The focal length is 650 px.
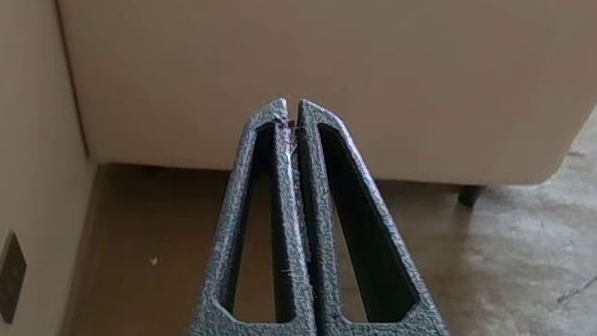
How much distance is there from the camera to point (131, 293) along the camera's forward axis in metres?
1.152

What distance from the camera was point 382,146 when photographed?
1.127 meters

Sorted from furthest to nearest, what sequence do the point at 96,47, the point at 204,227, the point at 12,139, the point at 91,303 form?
the point at 204,227, the point at 91,303, the point at 96,47, the point at 12,139

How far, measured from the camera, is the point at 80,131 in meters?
1.079

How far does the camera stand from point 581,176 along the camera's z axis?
1.457 metres

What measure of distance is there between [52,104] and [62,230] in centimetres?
21.2

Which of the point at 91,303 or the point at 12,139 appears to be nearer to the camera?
the point at 12,139

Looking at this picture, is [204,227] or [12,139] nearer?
[12,139]

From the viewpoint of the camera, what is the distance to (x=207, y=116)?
41.69 inches

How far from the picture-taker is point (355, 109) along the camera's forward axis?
1.059m

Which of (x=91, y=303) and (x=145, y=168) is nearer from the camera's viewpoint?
(x=91, y=303)

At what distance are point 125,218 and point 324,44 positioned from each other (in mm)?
553

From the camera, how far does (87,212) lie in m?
1.169

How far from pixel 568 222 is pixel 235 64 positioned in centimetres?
79.5

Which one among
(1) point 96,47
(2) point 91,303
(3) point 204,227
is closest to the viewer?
(1) point 96,47

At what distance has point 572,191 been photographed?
4.686 feet

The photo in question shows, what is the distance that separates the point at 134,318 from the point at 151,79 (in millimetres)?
426

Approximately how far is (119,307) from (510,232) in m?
0.772

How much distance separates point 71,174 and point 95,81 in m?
0.159

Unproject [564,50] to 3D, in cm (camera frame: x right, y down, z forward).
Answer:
(38.1, -17.0, 98.2)

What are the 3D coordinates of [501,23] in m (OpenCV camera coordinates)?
(0.279, -0.201, 0.938)

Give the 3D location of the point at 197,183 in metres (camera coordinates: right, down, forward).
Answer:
(-0.210, 0.034, 1.323)

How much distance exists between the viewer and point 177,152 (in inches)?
44.20
